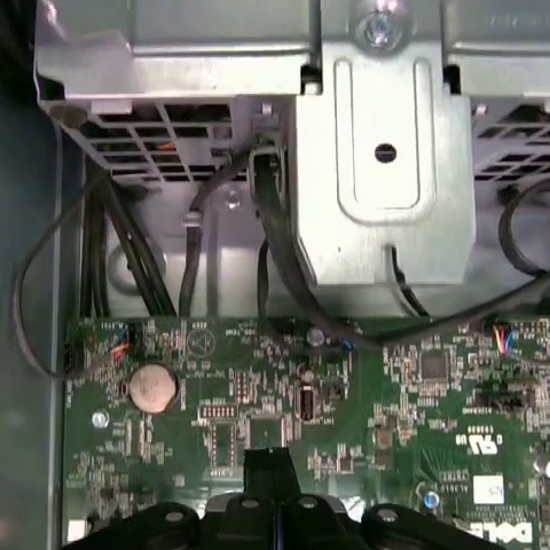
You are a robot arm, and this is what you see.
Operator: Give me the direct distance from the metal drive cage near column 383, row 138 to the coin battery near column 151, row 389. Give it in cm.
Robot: 13.4 cm
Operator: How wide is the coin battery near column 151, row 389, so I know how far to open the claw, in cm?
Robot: 2.0 cm
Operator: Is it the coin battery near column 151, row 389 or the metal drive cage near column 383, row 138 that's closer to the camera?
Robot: The metal drive cage
